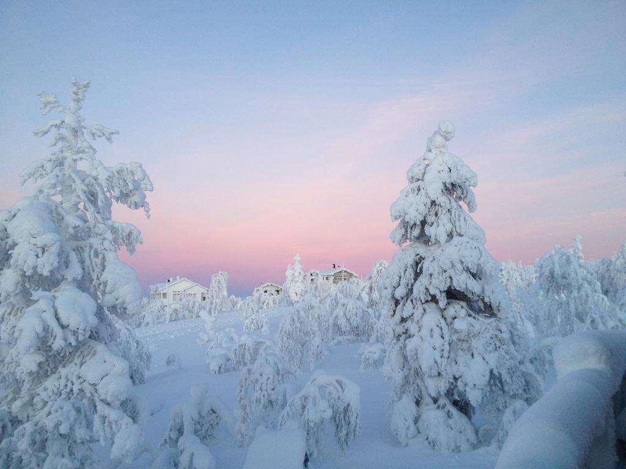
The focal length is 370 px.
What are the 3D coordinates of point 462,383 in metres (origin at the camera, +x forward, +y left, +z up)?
(9.97, -3.98, -3.96)

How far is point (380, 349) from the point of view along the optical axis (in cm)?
2381

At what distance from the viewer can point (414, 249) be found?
11.3 meters

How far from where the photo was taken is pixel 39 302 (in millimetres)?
6582

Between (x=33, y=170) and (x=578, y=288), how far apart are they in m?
28.9

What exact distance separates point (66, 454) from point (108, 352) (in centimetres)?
179

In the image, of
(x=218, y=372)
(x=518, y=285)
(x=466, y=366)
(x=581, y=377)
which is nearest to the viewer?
(x=581, y=377)

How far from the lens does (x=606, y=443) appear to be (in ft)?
4.55

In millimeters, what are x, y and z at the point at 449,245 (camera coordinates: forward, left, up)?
(10375, -3765, -313)

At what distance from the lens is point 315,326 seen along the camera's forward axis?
24.1 metres

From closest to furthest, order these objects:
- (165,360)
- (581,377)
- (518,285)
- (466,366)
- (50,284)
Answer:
(581,377)
(50,284)
(466,366)
(165,360)
(518,285)

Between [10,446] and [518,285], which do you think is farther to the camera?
[518,285]

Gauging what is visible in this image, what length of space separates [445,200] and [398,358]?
4902 mm

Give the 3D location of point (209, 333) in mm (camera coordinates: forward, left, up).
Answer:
(36062, 9969, -9557)

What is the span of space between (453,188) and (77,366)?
34.2 feet

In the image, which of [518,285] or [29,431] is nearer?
[29,431]

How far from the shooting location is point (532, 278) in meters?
75.1

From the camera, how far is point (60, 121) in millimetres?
8781

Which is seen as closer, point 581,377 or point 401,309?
point 581,377

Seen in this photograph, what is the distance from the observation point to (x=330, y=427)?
12555 millimetres

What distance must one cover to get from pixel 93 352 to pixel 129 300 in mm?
1148

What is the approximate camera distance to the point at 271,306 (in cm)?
6075

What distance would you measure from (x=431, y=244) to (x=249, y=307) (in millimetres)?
37851
